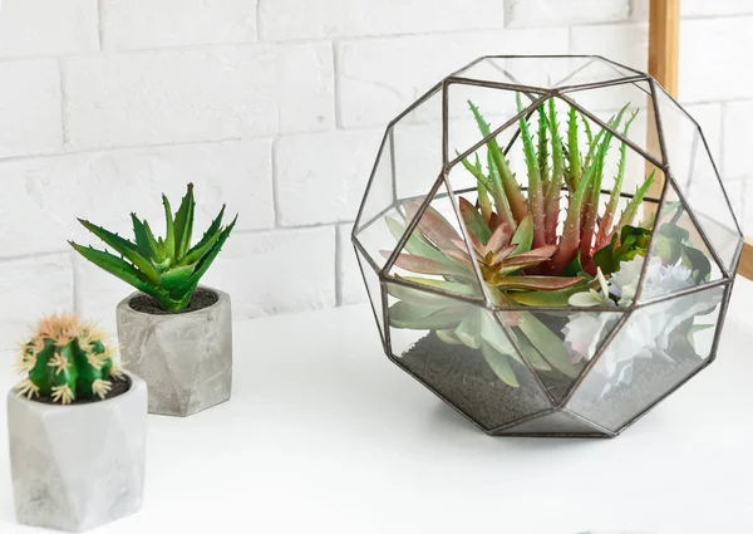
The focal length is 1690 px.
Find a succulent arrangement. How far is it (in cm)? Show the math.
Position in the image: (532, 245)
Endpoints: (392, 326), (653, 172)
Span in pixels = √((653 − 392)² + (326 − 172)²) = 303 px
Actual span ≈ 20.2 cm
Distance from the camera = focal length × actual span / span in pixels = 1690 × 20.2 / 303 = 112.7 cm
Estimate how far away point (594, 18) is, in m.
1.419
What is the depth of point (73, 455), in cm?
98.2
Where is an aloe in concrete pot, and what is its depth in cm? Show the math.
Position in the image: (172, 309)
Endpoints: (162, 196), (192, 412)
Span in pixels = √((192 − 162)² + (412 − 196)²) = 218 px
Actual span ≈ 14.8 cm
Distance from the camera = focal length × actual span / span in pixels = 1690 × 14.8 / 218 = 114.7 cm
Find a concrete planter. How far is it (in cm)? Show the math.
Position in the image: (180, 354)
Endpoints: (117, 314), (230, 388)
Span in pixels = √((230 − 117)² + (388 − 314)²) = 135 px
Actual span ≈ 9.2 cm
Distance from the camera = focal length × actual span / span in pixels = 1690 × 9.2 / 135 = 115.2 cm
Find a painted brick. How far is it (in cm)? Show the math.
Position in the image: (197, 94)
Endpoints: (69, 104), (333, 84)
Span in pixels = √((333 − 69)² + (104 − 84)²) = 265 px
Actual span ≈ 20.3 cm
Distance from the camera = focal length × actual span / span in pixels = 1690 × 20.3 / 265 = 129.5 cm
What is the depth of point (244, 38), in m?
1.303
